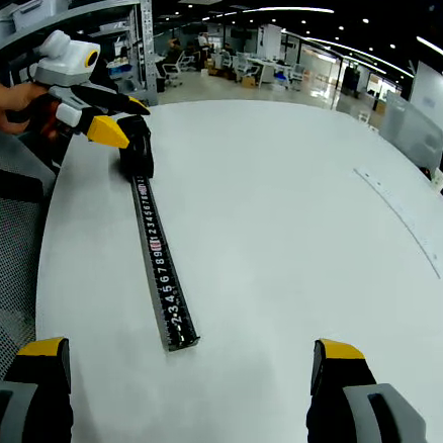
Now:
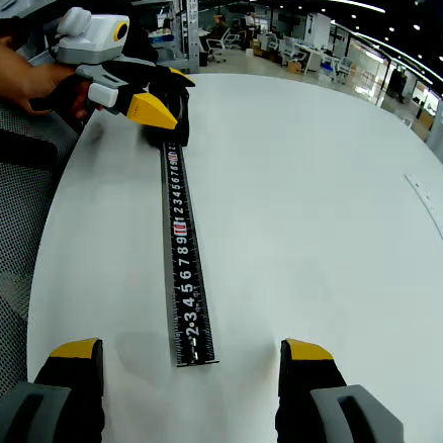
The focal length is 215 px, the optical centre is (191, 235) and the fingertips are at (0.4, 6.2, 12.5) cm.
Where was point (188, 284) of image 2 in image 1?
[168, 286]
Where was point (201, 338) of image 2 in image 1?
[184, 324]
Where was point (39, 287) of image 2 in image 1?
[40, 309]
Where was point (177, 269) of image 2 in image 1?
[157, 276]
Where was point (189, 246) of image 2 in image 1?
[164, 257]
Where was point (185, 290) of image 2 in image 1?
[166, 290]
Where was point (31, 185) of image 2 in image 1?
[23, 217]
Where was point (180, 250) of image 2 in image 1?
[158, 261]
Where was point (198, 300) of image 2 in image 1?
[177, 296]
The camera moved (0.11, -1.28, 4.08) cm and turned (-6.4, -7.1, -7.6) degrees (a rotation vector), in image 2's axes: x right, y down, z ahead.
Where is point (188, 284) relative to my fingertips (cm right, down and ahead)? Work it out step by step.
Same point in image 1: (168, 286)
Lens distortion: small
With the camera's turn undone = (168, 286) rotated by (6.4, 7.1, 7.6) degrees = (190, 259)
Parallax in y = 259 - 284 = -25 px
Pixels from centre = 259 - 235 = 24 px
Depth = (focal length * move down - pixels from centre * move ahead) / parallax = (215 * (-1.28) - 24 * 4.08) / (-25) = (-275.2 - 97.92) / (-25) = -373.12 / (-25) = 14.9 cm
Right of the camera = (x - centre x) * depth / focal length = (188 - 191) * 14.9 / 215 = -0.2 cm
Down from the camera = (y - centre y) * depth / focal length = (284 - 235) * 14.9 / 215 = 3.4 cm
From the fingertips = (right, down, depth) - fingertips = (-0.2, 3.4, 14.9) - (0.4, 6.2, 12.5) = (-0.6, -2.8, 2.4) cm
Would closing now pinch that exact spot? no
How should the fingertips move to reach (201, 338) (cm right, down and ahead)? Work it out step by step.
Same point in image 1: (184, 324)
Lens distortion: small
With the camera's turn undone = (184, 324) rotated by (6.4, 7.1, 7.6) degrees = (201, 297)
Parallax in y = 297 - 338 = -41 px
Pixels from centre = 297 - 235 = 62 px
Depth = (focal length * move down - pixels from centre * move ahead) / parallax = (215 * (-1.28) - 62 * 4.08) / (-41) = (-275.2 - 252.96) / (-41) = -528.16 / (-41) = 12.9 cm
Right of the camera ≈ 0.7 cm
Down from the camera ≈ 6.7 cm
From the fingertips = (right, down, depth) - fingertips = (0.7, 6.7, 12.9) - (0.4, 6.2, 12.5) = (0.3, 0.5, 0.4) cm
Would closing now pinch that exact spot? yes
